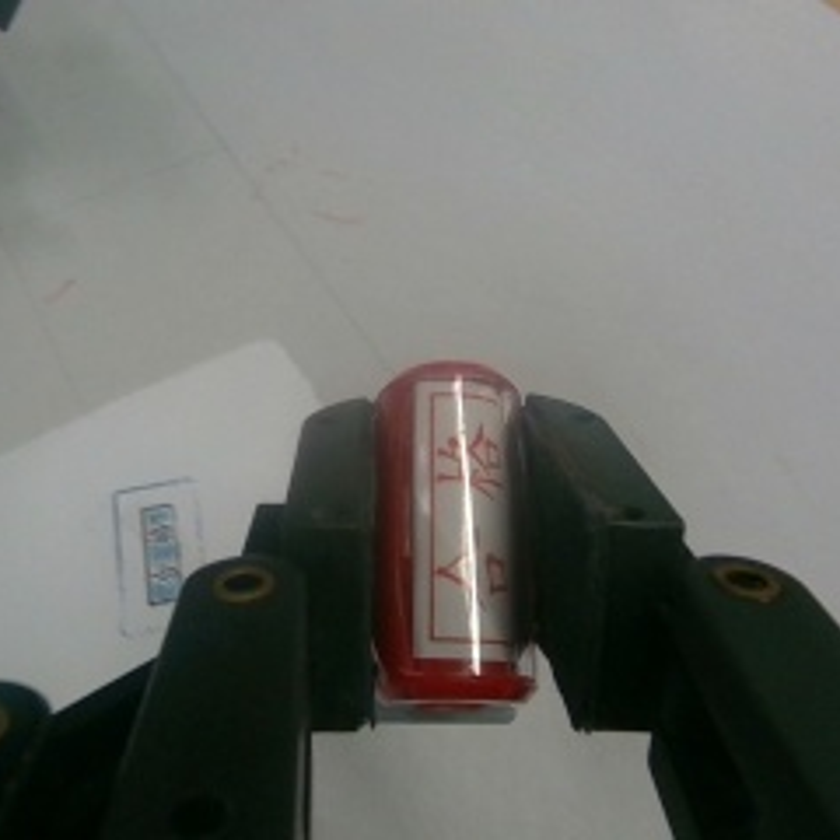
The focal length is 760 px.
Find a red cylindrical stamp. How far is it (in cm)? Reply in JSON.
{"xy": [449, 565], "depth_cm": 8.7}
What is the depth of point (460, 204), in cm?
29.2
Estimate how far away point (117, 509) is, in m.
0.22
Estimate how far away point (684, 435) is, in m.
0.24
